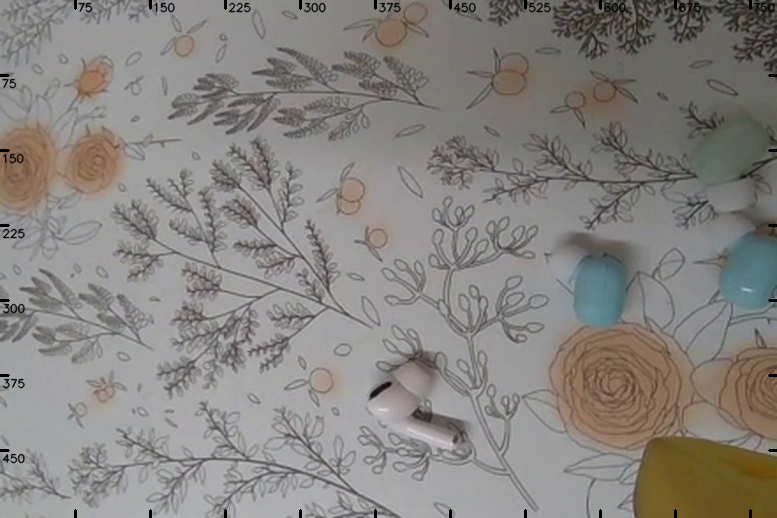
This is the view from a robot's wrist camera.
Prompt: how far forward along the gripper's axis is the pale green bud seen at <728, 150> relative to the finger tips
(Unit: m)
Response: 0.114 metres.

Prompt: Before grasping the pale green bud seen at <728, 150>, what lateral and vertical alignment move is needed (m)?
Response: Right: 0.125 metres and up: 0.005 metres.

